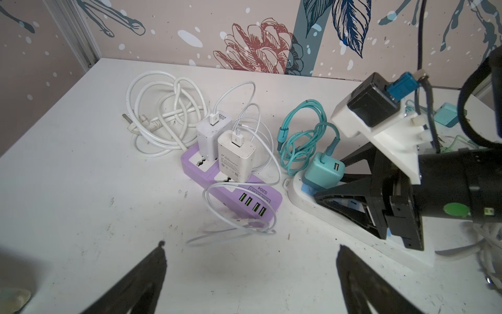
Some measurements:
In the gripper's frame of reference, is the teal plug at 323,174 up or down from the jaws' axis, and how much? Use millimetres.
down 39
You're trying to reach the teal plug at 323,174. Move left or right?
right
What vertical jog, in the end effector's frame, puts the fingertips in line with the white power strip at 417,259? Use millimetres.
down 122
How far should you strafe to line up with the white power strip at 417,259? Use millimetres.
right 209
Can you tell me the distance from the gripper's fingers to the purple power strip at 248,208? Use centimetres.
13.5
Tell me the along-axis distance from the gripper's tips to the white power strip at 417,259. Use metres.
0.077
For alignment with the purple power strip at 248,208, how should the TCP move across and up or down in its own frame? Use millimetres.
left 2, down 75
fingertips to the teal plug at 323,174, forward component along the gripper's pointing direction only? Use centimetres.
13.1
